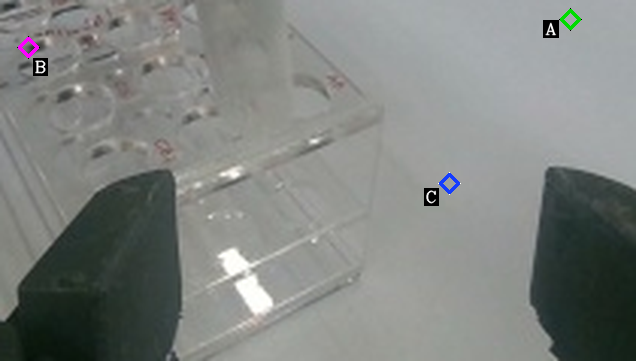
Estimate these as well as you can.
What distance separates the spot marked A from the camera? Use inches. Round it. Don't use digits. thirteen inches
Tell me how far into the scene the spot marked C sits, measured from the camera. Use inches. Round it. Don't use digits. ten inches
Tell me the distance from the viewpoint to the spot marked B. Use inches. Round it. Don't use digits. seven inches
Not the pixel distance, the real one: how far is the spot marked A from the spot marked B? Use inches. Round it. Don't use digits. ten inches
